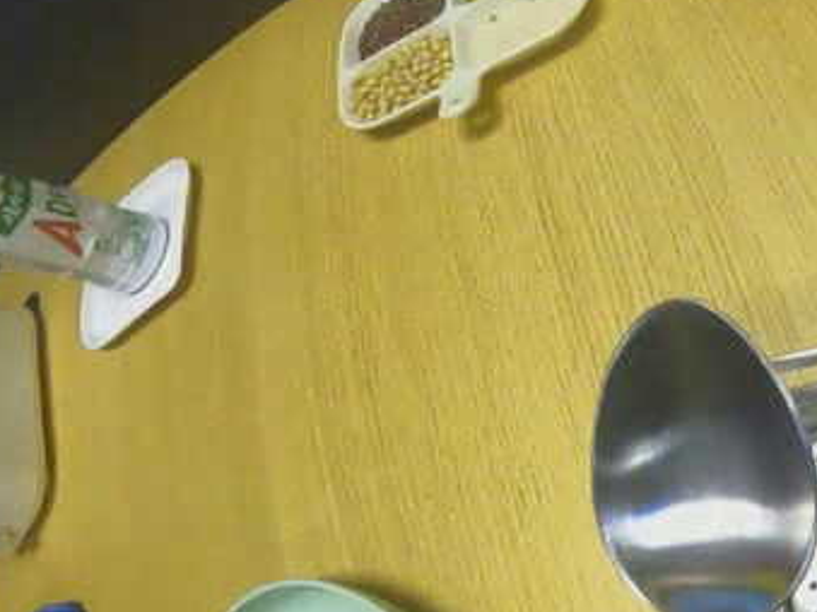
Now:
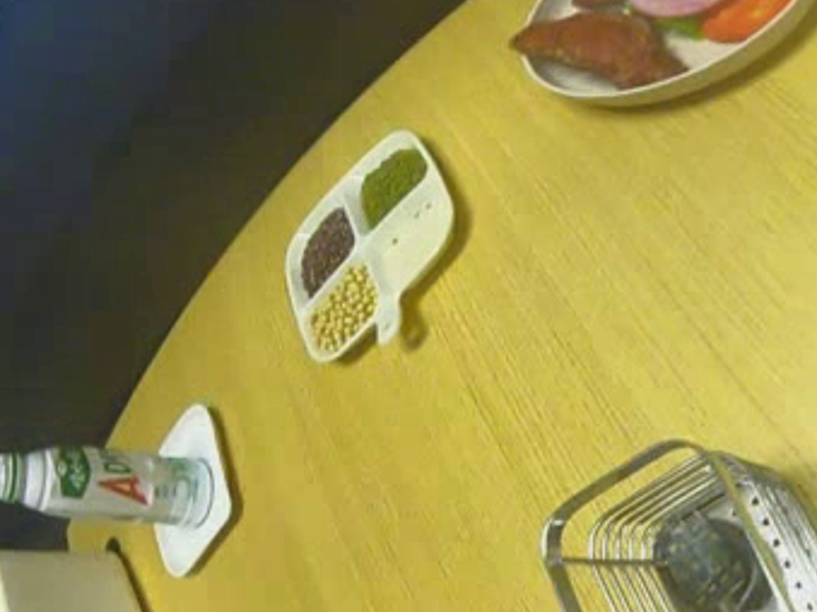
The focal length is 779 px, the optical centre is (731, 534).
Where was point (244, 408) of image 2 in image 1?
[234, 167]
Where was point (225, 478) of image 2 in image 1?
[182, 243]
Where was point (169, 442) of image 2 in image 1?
[136, 193]
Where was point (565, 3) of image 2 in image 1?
out of view
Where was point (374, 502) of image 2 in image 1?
[364, 309]
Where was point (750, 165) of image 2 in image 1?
out of view
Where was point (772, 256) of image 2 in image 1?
out of view
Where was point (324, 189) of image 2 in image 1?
out of view
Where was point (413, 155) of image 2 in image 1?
out of view
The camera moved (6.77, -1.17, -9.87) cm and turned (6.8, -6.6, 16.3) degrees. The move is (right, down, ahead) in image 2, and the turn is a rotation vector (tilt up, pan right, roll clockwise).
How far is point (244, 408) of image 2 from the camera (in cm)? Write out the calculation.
In image 1: (234, 167)
Lens distortion: too large to triangulate
Depth by eye ≈ 54.6 cm
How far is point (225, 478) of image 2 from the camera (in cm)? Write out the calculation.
In image 1: (182, 243)
Lens distortion: too large to triangulate
Depth by eye ≈ 53.8 cm
